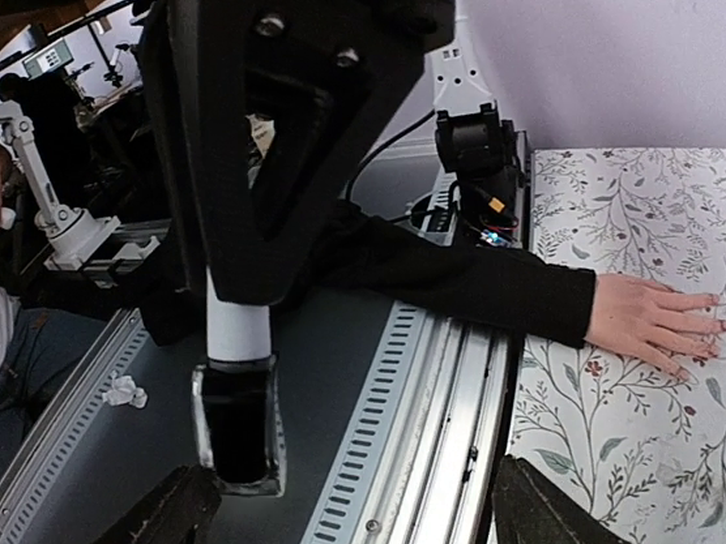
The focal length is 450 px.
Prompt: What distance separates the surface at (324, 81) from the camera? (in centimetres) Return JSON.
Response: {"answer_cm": 10.6}

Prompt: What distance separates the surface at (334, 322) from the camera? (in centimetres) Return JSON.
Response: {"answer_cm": 48.2}

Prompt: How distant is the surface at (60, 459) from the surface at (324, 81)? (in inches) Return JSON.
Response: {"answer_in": 22.1}

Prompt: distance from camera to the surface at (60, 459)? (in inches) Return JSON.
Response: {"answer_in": 16.9}

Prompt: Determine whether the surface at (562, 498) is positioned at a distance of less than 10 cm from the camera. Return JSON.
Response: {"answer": true}

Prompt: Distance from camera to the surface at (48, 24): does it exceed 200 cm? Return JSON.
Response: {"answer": true}

